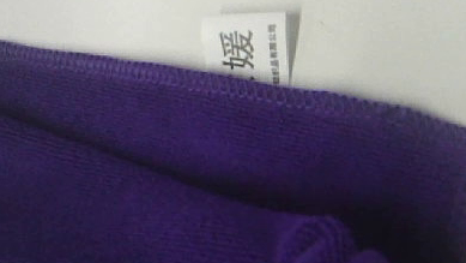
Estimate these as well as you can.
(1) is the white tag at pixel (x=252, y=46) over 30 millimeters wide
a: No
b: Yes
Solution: a
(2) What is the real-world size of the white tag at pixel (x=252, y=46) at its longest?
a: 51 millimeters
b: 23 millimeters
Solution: b
